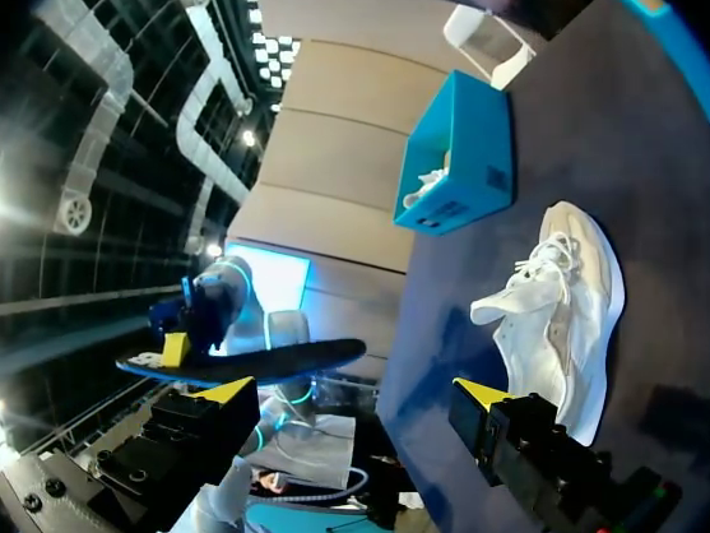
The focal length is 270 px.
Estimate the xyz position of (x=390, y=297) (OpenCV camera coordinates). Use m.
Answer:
(0.284, 0.247, 2.116)

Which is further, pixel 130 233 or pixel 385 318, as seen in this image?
pixel 130 233

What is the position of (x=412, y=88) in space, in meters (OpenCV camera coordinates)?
(0.572, -1.809, 2.244)

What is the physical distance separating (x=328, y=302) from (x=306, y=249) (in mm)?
446

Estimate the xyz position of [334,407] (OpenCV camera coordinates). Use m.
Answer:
(-0.177, 1.213, 2.090)

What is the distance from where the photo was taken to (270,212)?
2140mm

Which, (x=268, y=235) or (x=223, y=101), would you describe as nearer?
(x=268, y=235)

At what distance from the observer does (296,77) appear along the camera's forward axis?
2.184m

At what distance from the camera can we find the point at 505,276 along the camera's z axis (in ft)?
1.361

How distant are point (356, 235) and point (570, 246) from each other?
2.010m

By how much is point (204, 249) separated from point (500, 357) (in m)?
6.991

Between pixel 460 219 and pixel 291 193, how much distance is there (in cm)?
198.4

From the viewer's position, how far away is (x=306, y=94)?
2.241 metres

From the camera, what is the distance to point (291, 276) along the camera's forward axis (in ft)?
6.238

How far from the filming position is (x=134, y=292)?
4.225 metres

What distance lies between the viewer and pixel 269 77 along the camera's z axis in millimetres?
4603

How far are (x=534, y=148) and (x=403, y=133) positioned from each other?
2295 mm

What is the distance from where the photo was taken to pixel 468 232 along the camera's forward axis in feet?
1.922

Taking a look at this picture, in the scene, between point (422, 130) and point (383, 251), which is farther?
point (383, 251)

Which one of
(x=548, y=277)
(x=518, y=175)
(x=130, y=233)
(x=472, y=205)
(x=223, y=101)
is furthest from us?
(x=223, y=101)

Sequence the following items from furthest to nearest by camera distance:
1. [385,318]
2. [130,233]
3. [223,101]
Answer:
1. [223,101]
2. [130,233]
3. [385,318]

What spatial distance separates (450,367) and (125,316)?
615.8 cm

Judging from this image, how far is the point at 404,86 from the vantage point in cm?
223.4
